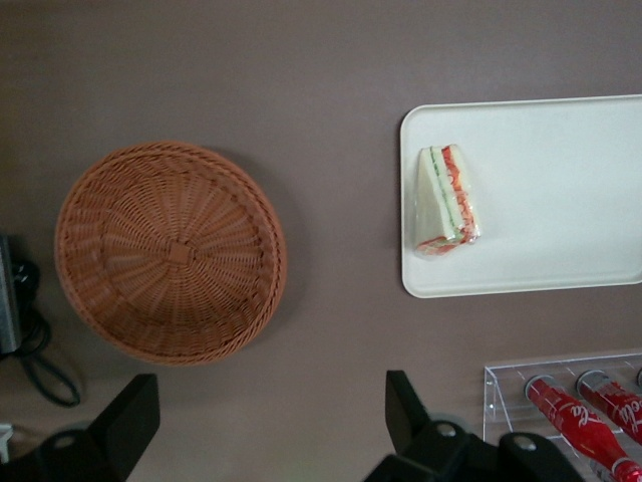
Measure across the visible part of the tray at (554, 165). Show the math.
Physical size ~ 26.8 cm
Edge pixels: (517, 102), (527, 290)
Apparent size = sqrt((527 - 517)**2 + (290 - 102)**2) = 188 px
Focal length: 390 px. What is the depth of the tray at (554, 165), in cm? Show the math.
Distance = focal length * physical size / apparent size = 390 * 26.8 / 188 = 55.6 cm
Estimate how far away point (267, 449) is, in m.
0.62
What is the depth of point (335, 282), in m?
0.57
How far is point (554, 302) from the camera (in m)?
0.58
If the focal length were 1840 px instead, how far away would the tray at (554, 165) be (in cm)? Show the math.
Distance = focal length * physical size / apparent size = 1840 * 26.8 / 188 = 262.3 cm
